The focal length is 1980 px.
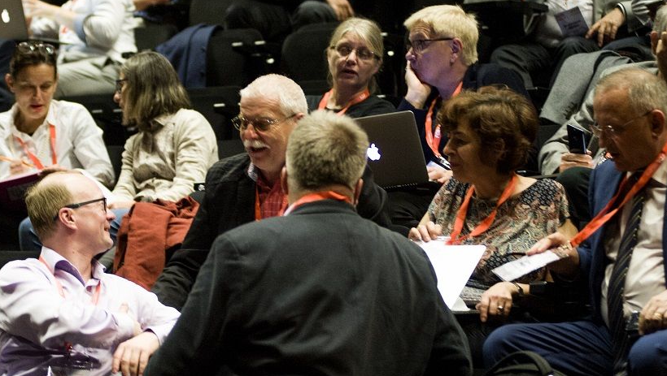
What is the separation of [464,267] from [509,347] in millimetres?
253

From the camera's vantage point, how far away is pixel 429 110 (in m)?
7.96

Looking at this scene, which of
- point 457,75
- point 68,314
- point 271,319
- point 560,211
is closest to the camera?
point 271,319

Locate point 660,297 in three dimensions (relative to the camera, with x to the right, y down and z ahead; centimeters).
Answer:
(85, 29, 515)

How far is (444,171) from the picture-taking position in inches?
293

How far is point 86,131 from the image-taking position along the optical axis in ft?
30.3

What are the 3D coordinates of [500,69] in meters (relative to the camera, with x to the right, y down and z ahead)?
(0.67, -0.47, 7.90)

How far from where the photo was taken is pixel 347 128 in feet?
14.4

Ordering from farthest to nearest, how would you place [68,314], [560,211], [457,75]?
[457,75] > [560,211] > [68,314]

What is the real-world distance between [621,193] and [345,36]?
2.75 meters

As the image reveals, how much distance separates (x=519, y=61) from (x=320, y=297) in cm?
507

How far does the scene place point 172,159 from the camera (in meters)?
8.56

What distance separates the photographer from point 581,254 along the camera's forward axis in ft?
19.1

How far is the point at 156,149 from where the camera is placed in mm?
8612

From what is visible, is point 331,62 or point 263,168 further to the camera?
point 331,62

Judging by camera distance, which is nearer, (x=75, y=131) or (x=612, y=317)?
(x=612, y=317)

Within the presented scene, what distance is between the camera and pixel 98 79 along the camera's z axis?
11.2 meters

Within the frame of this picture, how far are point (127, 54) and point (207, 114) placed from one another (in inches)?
45.1

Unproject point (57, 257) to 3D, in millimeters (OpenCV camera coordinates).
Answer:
(-747, 187, 5378)

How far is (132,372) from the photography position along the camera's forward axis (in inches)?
193

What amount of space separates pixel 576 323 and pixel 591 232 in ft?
1.06

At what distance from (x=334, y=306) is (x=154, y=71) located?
470cm

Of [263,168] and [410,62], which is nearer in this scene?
[263,168]
